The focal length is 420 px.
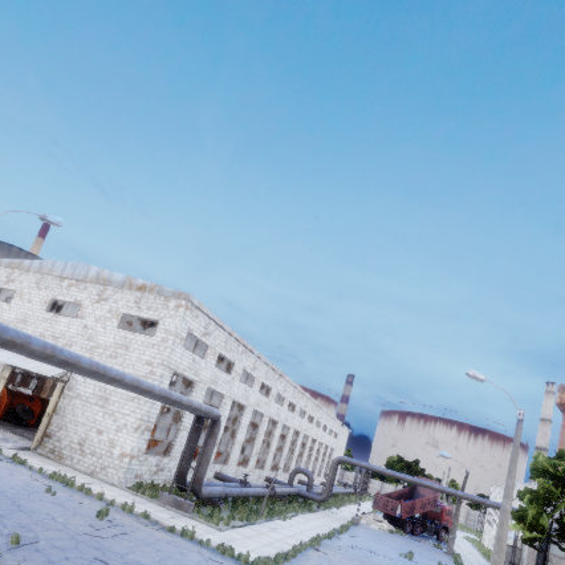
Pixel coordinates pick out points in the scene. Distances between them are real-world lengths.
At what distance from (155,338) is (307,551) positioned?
1430cm

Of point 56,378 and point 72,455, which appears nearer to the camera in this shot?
point 72,455

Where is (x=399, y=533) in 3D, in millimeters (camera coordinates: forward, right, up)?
(37004, 10958, -23639)

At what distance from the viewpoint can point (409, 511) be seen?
39.5 meters

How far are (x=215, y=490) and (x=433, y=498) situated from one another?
97.6 ft

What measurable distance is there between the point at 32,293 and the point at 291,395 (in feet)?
87.8

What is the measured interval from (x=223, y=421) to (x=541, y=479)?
2306 cm

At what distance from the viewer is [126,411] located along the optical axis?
2318 cm

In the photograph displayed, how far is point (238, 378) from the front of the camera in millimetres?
32691

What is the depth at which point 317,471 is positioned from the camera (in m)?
61.1

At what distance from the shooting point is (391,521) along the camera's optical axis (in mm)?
40741

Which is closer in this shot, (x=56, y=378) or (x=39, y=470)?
(x=39, y=470)

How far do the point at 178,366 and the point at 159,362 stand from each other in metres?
1.47

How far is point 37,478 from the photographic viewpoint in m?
17.7

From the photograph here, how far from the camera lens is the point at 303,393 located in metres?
47.9

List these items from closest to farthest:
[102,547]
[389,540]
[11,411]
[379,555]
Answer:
[102,547] < [379,555] < [11,411] < [389,540]

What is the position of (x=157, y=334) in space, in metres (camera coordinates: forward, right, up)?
(24.89, -7.50, -3.31)

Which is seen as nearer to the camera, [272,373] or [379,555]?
[379,555]

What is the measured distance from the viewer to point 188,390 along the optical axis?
27.0 meters

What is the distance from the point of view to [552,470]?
29.1 meters

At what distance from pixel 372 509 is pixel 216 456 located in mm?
29863

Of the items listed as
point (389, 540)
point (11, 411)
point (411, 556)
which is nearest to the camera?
point (411, 556)

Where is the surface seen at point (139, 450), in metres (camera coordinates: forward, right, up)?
(22.55, -8.04, -9.56)
